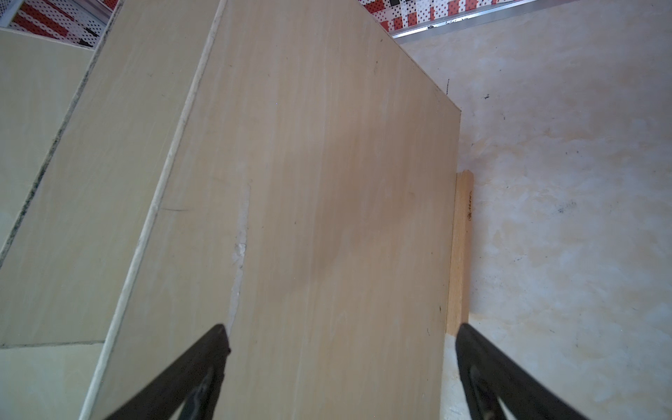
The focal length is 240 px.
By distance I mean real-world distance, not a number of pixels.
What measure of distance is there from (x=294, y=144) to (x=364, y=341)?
164 mm

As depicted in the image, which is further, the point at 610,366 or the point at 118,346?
the point at 610,366

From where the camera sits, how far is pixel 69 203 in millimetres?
202

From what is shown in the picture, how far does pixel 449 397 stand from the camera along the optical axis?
30.0cm

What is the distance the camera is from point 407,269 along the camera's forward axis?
24.5 cm

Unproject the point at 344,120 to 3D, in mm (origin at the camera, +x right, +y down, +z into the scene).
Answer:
(6, -70, 204)

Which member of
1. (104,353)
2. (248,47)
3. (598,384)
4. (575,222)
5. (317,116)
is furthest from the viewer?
(575,222)

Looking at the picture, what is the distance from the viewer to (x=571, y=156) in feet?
1.013

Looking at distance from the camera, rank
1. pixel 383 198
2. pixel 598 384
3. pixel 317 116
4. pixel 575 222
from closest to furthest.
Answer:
1. pixel 317 116
2. pixel 383 198
3. pixel 598 384
4. pixel 575 222

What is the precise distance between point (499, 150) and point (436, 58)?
0.688 ft

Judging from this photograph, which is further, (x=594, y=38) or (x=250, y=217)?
(x=594, y=38)

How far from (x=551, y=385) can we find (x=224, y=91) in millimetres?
418

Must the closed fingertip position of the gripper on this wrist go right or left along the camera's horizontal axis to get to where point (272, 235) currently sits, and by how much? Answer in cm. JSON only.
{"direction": "left", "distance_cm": 4.5}

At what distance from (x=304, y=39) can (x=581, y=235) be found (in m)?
0.371

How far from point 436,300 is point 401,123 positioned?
7.53 inches

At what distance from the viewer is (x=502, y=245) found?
1.044ft

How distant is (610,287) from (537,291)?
67 mm

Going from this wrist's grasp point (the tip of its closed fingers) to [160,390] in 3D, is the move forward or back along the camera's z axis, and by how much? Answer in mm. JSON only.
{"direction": "back", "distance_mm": 31}

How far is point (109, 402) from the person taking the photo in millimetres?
106

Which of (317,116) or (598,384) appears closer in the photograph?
(317,116)

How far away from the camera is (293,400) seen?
16.0cm

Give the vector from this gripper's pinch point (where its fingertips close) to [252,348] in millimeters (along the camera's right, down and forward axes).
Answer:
(-54, 31, 51)

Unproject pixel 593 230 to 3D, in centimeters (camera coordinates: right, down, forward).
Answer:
(30.7, 2.7, 28.1)

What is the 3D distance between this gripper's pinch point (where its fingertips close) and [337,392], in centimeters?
12.1

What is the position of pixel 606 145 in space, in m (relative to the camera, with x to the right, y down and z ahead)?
(0.338, -0.072, 0.296)

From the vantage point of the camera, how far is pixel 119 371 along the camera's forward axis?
0.358ft

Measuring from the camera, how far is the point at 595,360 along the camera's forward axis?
0.254 meters
